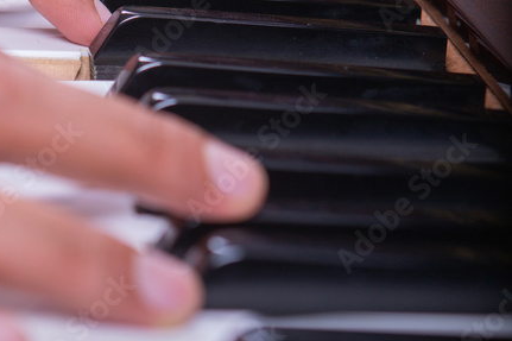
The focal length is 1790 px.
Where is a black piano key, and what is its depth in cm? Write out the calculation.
Pixel: (296, 76)
Edge pixels: (121, 69), (481, 90)
Span in pixels = √((481 − 121)² + (90 − 69)²) = 361 px
Physical span ≈ 9.0 cm
Depth = focal length × physical span ÷ span in pixels = 1790 × 9.0 ÷ 361 = 44.6 cm
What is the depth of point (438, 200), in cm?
40.6
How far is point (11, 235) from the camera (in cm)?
34.5
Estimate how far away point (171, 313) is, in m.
0.36
